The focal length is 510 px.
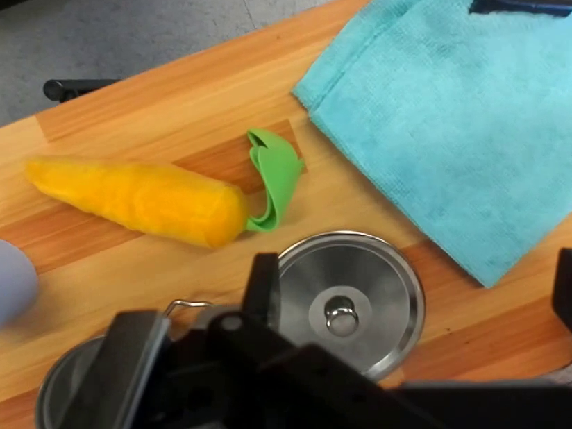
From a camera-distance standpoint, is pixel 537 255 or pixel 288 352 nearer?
pixel 288 352

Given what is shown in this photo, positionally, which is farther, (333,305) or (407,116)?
(333,305)

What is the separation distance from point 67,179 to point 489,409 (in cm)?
22.3

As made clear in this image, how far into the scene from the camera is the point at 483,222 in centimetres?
26.8

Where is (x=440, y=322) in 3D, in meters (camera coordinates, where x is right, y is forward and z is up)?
(0.092, 0.295, -0.064)

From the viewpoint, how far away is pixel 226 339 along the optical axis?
0.108 m

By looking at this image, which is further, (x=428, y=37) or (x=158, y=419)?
(x=428, y=37)

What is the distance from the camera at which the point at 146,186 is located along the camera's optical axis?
0.244m

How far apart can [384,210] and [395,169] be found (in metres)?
0.030

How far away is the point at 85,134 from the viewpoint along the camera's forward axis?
0.271m

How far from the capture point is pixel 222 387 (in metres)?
0.106

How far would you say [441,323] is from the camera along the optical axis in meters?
0.295

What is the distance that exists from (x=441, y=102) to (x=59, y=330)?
0.242 metres

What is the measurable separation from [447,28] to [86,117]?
7.29 inches

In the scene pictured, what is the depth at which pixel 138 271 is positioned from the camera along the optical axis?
0.288 metres

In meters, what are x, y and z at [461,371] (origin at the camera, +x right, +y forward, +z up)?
(0.107, 0.302, -0.096)

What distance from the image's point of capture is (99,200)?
25.1cm
